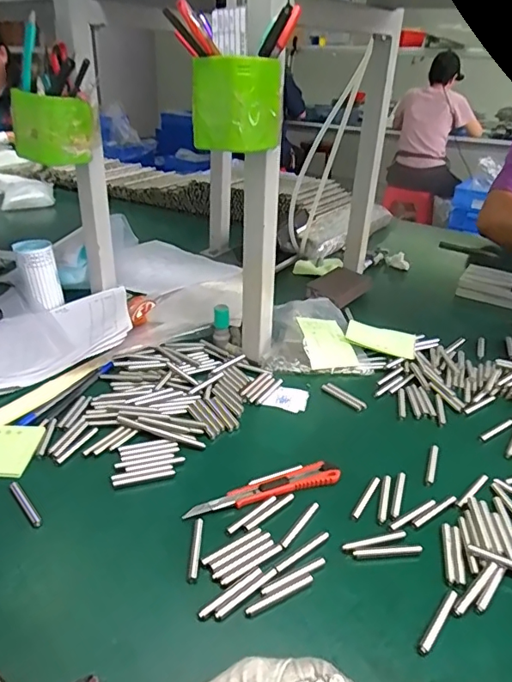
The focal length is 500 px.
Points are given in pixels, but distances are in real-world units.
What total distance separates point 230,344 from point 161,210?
2.925 feet

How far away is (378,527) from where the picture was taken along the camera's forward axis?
1.466ft

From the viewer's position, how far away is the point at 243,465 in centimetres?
50.8

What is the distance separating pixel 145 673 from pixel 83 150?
2.018 ft

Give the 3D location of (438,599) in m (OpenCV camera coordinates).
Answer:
(0.141, 0.200, 0.387)

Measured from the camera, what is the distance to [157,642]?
13.93 inches

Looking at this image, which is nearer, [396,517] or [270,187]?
[396,517]

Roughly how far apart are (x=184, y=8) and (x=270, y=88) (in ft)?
0.34

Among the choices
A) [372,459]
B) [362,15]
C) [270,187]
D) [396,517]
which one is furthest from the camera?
[362,15]

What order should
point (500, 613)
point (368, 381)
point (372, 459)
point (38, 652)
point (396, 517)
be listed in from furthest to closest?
point (368, 381)
point (372, 459)
point (396, 517)
point (500, 613)
point (38, 652)

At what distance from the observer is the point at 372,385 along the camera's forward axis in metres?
0.65

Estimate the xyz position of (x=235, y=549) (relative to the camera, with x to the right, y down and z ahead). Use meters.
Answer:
(-0.017, 0.175, 0.421)

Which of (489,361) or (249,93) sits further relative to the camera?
(489,361)

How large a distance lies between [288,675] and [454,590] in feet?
0.60

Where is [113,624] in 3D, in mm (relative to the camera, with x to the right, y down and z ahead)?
(-103, 205, 364)

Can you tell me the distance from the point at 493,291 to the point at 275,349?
18.04 inches

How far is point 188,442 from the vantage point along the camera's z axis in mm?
535

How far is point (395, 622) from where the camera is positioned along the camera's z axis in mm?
371

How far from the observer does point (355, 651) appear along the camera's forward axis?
35.2 centimetres

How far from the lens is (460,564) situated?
0.41 meters

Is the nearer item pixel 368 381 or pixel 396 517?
pixel 396 517

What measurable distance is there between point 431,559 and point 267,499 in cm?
14.9

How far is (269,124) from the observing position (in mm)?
513
